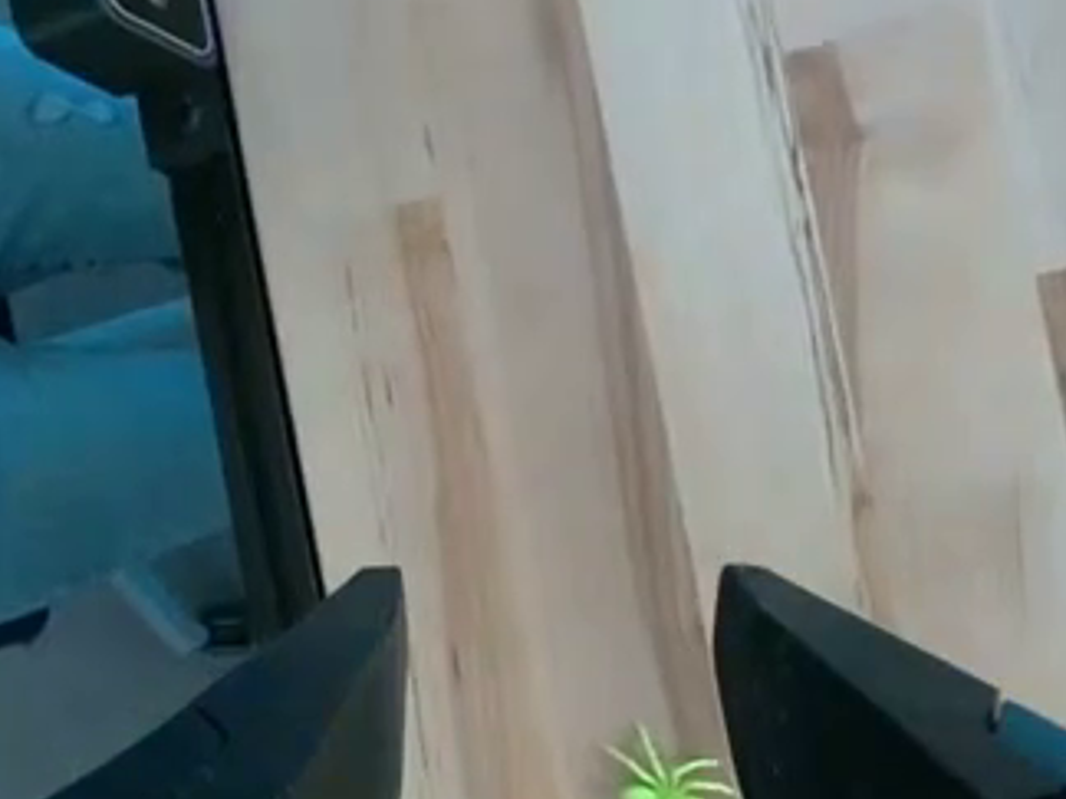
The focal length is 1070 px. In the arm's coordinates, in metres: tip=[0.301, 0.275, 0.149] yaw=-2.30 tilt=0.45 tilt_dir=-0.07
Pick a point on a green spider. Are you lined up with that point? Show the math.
Green spider: pixel (669, 790)
Spot straight below the gripper: (704, 498)
Error right in the image ≈ -0.008 m
Error up in the image ≈ -0.071 m
Image right, in the arm's axes = (cos(yaw), sin(yaw)) = (cos(-2.30), sin(-2.30)) = (-0.666, -0.746)
Image up, in the arm's axes = (-sin(yaw), cos(yaw)) = (0.746, -0.666)
Move = error right * image right + error up * image up = -0.008 * (-0.666, -0.746) + (-0.071) * (0.746, -0.666) = (-0.048, 0.053) m
New position = tip + move = (0.301, 0.275) + (-0.048, 0.053) = (0.253, 0.328) m
Distance to move = sqrt((-0.048)^2 + 0.053^2) = 0.072 m
Lined up (within 0.02 m)? 0.072 >= 0.02, so no
